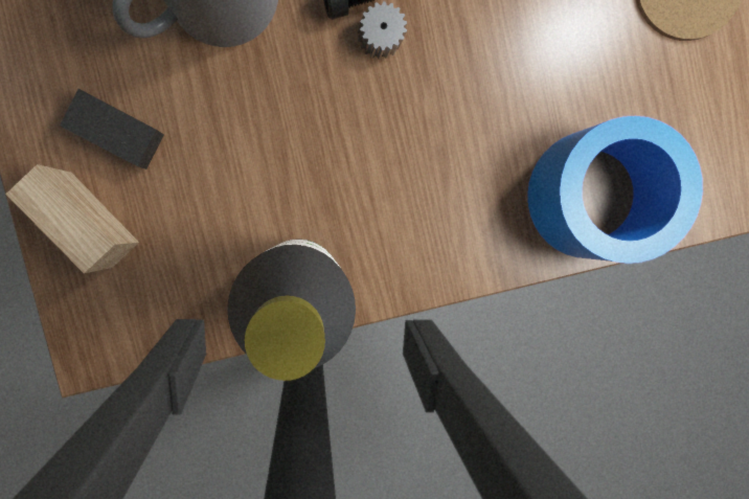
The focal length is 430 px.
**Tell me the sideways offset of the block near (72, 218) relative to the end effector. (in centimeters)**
Left by 16.8 cm

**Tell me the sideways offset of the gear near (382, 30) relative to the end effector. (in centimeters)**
Right by 6.0 cm

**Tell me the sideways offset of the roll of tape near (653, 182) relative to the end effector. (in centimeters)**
Right by 27.9 cm

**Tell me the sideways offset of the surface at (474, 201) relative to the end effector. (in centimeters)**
Right by 14.2 cm

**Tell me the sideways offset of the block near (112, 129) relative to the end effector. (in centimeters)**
Left by 14.9 cm

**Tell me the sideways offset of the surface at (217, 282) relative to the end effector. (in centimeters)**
Left by 7.6 cm

